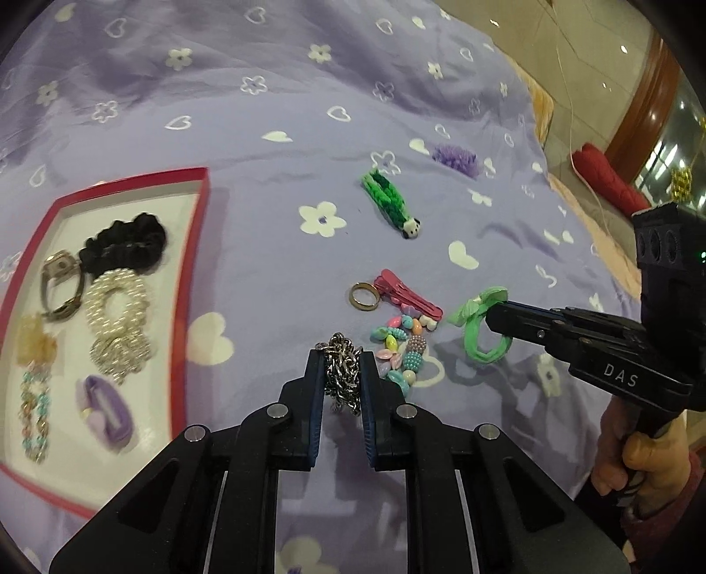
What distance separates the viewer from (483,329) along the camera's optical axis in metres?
0.203

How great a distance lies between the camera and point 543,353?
0.196 metres

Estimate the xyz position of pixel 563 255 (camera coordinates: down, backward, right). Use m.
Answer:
(-0.054, -0.320, 0.351)

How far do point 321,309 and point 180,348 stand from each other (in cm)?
9.8

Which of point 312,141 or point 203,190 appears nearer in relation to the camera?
point 203,190

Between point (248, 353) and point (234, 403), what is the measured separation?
0.033 metres

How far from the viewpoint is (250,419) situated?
0.074 m

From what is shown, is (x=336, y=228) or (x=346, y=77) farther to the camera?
(x=346, y=77)

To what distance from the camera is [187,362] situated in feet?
0.475

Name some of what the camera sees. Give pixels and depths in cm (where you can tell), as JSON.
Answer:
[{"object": "red tray", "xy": [191, 246], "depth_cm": 17.8}, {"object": "pink clip", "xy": [408, 298], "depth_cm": 20.2}, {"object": "silver chain", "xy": [343, 375]}, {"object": "purple bedspread", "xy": [274, 102], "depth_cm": 33.4}]

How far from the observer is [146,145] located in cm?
24.1

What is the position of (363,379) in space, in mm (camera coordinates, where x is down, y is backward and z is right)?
(34, -100, 9)

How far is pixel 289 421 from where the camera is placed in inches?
3.01

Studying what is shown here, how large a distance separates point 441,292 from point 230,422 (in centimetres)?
18.9

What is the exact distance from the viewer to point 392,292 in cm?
20.3

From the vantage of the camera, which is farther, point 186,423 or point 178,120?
point 178,120

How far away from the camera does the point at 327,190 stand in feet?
0.867

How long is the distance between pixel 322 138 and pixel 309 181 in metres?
0.101
